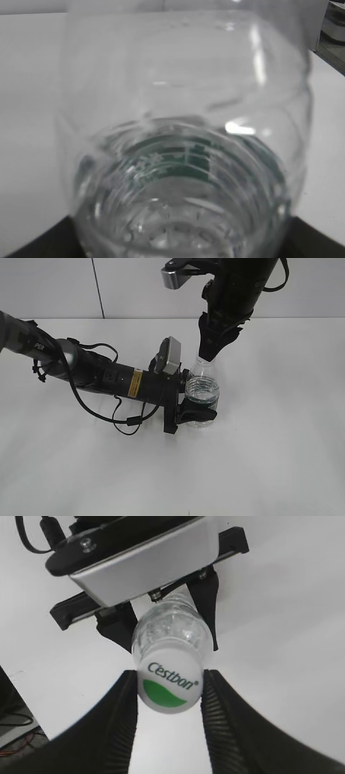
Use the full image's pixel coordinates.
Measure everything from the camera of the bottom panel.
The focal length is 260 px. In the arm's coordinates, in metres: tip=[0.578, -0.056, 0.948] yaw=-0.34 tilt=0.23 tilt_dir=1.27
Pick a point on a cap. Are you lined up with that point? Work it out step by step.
Cap: pixel (168, 688)
Going straight down, the gripper lands at: (171, 690)
Gap right in the image ≈ -0.002 m
Gap up in the image ≈ 0.002 m
Image right, in the arm's axes = (cos(yaw), sin(yaw)) = (cos(-0.34), sin(-0.34)) = (0.943, -0.333)
Image up, in the arm's axes = (-sin(yaw), cos(yaw)) = (0.333, 0.943)
Move = gap right * image right + gap up * image up = -0.002 * (0.943, -0.333) + 0.002 * (0.333, 0.943) = (-0.001, 0.003) m
Goal = tip + move = (0.578, -0.056) + (-0.001, 0.003) = (0.577, -0.053) m
Distance to move = sqrt((-0.001)^2 + 0.003^2) = 0.003 m
Lined up (within 0.02 m)? 0.003 < 0.02, so yes
